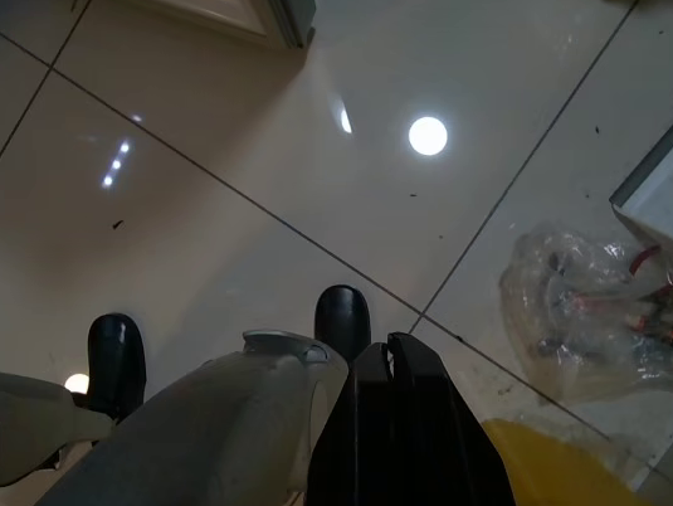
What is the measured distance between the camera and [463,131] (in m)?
0.63

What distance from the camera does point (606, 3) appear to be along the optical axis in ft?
2.01

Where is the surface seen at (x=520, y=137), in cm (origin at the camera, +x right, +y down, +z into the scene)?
(22.7, -14.2, 62.2)

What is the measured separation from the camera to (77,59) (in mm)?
670

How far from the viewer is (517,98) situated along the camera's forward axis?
24.52 inches

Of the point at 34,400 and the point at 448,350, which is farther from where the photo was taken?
the point at 448,350

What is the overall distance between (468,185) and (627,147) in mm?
195

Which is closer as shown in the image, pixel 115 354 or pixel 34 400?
pixel 34 400

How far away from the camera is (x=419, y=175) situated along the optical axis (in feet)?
2.08

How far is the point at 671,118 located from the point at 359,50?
0.39m

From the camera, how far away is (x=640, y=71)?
608mm

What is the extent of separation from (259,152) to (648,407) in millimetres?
583

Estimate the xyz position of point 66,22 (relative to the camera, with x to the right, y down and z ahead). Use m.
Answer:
(-0.351, -0.300, 0.669)

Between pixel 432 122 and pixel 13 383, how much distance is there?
0.52 metres

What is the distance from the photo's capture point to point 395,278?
64.1cm

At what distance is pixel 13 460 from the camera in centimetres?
42.9

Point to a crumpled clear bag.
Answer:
(599, 302)
